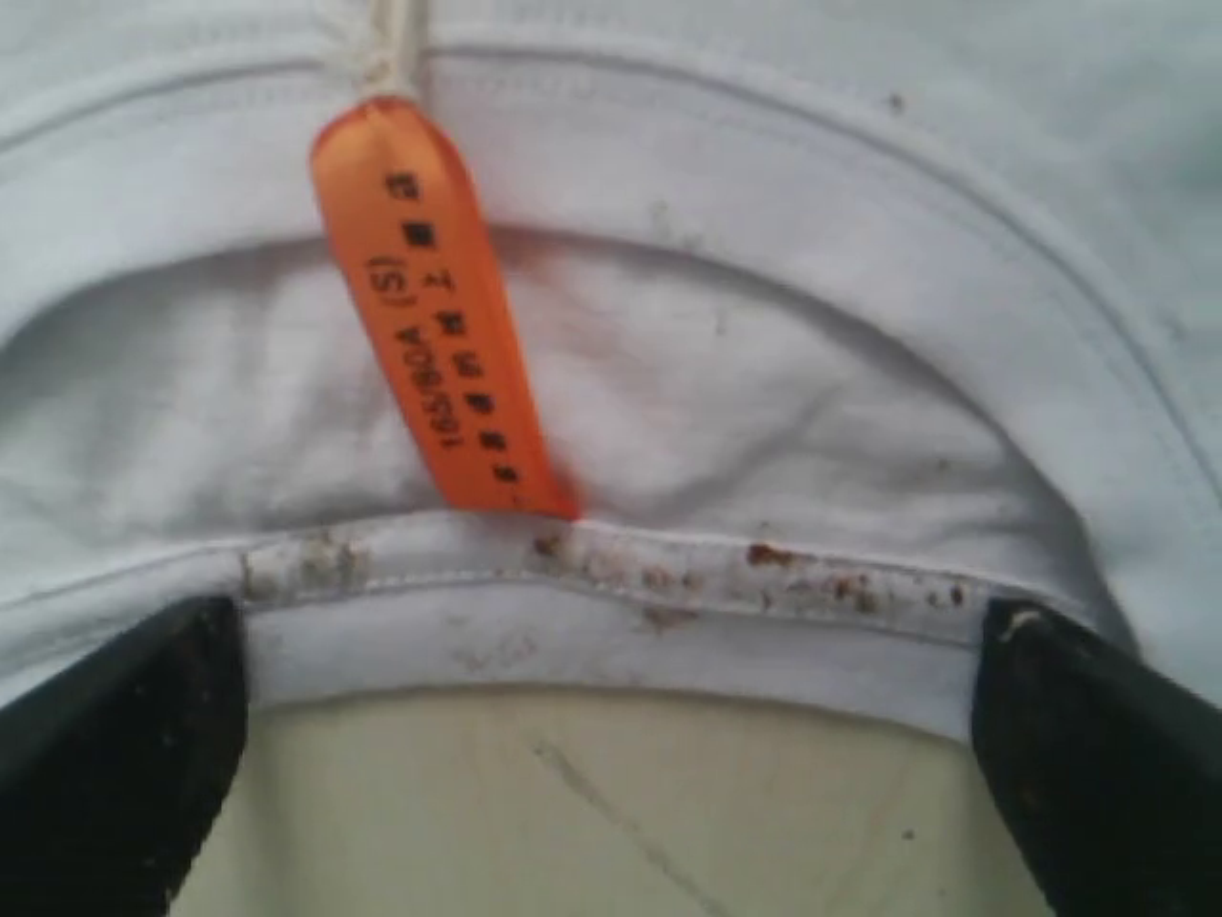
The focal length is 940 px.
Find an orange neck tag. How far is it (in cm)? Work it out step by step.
Position in the image: (430, 304)
Edges: (364, 101), (497, 509)
Apparent size = √((497 − 364)² + (509 − 101)²) = 429 px
Physical size ≈ 4.6 cm
Distance from the camera = focal length × physical size / apparent size = 940 × 4.6 / 429 = 10.1 cm
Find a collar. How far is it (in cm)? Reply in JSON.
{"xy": [631, 593], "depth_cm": 11.5}
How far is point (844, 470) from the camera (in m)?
0.111
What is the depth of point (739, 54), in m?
0.098
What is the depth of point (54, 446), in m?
0.113
